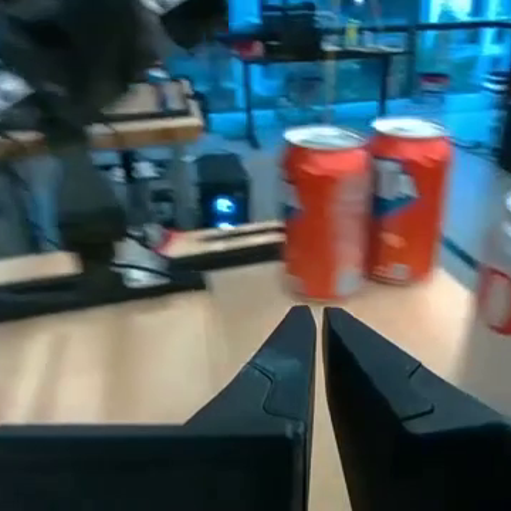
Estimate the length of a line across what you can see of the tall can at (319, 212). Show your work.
Real span ≈ 5.9 cm
Endpoints: (284, 212), (368, 212)
Span in pixels = 368 - 284 = 84 px
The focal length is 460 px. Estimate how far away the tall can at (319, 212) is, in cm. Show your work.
Distance from the camera = focal length × real span / span in pixels = 460 × 5.9 / 84 = 32.3 cm
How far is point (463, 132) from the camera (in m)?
4.175
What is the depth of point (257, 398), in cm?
6.4
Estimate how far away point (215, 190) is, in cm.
208.6
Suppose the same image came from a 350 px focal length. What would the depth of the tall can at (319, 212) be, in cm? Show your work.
Distance from the camera = focal length × real span / span in pixels = 350 × 5.9 / 84 = 24.6 cm
